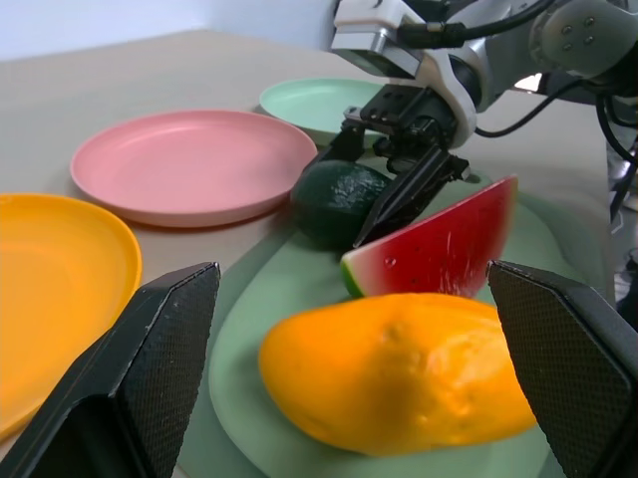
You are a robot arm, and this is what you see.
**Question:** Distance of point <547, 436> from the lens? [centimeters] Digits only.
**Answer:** 7.5

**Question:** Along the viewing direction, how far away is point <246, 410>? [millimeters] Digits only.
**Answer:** 154

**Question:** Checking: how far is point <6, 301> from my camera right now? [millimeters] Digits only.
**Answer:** 205

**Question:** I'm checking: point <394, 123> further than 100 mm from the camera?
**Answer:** yes

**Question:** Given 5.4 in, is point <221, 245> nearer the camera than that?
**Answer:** no

